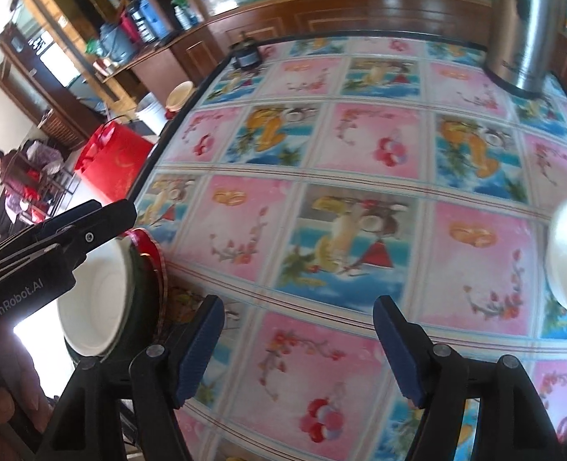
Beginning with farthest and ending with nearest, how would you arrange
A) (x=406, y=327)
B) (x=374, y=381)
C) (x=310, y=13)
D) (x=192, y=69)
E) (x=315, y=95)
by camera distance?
(x=192, y=69)
(x=310, y=13)
(x=315, y=95)
(x=374, y=381)
(x=406, y=327)

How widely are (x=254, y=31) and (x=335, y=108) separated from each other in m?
1.107

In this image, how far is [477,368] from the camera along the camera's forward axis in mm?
59

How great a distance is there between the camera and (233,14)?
933 mm

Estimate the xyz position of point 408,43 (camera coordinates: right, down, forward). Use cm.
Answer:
(23.9, -36.7, 36.0)

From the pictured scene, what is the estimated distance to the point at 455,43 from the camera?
329 mm

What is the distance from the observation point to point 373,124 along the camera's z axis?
0.982 ft

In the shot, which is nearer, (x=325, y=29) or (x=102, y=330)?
(x=102, y=330)

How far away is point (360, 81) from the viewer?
348mm

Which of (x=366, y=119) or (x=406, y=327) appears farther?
(x=366, y=119)

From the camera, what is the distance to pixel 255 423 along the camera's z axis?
196 mm

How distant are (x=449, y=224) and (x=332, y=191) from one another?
0.426 feet

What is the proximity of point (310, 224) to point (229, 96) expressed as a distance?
1.087 ft

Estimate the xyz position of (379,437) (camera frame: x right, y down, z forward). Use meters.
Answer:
(0.080, 0.181, 0.158)

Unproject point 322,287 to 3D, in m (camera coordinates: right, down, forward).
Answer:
(0.037, 0.054, 0.237)

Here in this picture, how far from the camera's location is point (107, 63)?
1.180 metres

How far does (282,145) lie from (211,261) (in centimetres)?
17.4

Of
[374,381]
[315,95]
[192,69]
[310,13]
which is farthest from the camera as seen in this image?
[192,69]

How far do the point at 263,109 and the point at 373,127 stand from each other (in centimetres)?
18.1

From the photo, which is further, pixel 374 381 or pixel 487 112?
pixel 487 112

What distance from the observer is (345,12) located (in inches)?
31.68

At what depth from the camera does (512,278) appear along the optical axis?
0.172 metres

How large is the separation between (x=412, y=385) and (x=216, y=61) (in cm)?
160.7
